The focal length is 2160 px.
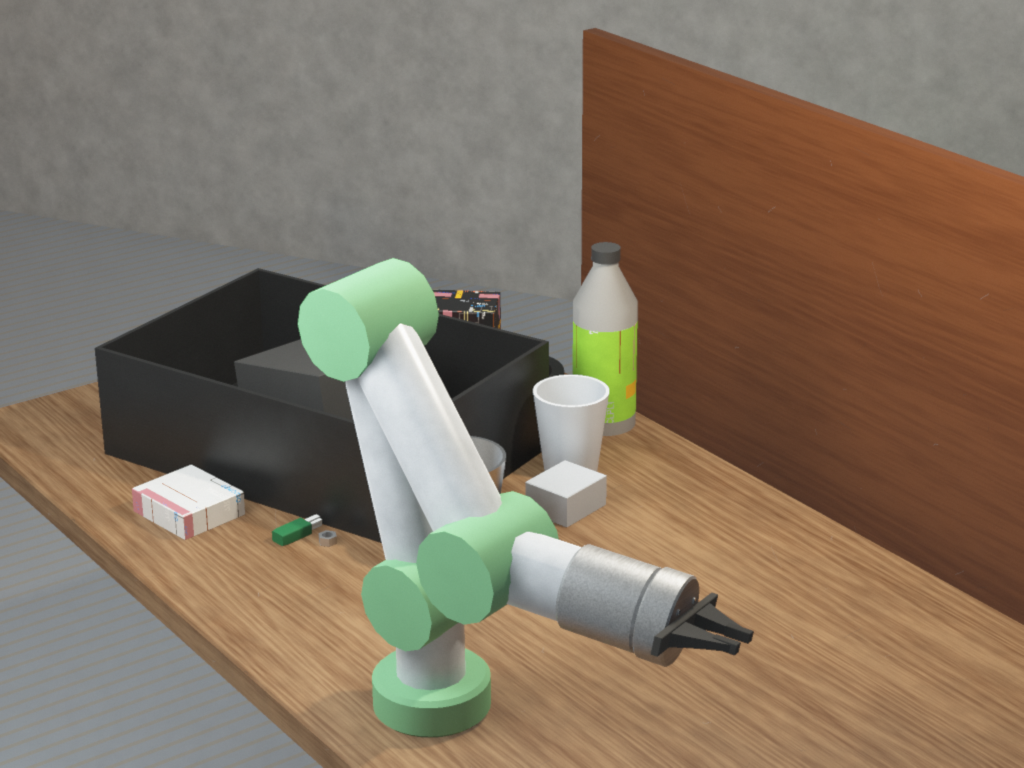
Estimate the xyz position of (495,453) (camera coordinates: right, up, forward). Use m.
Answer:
(-0.015, -0.065, 2.030)

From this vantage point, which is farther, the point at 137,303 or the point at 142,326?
the point at 137,303

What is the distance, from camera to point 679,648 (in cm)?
158.9

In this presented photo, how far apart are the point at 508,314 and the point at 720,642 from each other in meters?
3.209

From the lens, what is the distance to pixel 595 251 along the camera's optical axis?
7.240ft

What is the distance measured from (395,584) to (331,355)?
0.192 meters

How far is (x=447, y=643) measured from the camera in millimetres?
1748

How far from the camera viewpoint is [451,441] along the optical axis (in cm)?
163.4

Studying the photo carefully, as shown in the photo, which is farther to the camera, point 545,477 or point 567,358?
point 567,358

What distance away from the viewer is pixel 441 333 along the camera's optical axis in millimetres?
2265

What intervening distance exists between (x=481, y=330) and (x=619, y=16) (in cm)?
237.8

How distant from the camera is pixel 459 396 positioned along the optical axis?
2.076 meters

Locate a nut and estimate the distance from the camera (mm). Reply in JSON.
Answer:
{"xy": [327, 538], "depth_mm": 2052}

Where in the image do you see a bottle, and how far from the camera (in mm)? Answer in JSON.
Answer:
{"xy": [608, 335], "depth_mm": 2220}

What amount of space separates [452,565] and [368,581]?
158 millimetres

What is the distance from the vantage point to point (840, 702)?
1.804 metres

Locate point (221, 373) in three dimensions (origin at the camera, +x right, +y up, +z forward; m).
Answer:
(-0.318, 0.011, 2.365)

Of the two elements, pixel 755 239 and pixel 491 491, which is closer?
pixel 491 491

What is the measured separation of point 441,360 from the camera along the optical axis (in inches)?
89.69
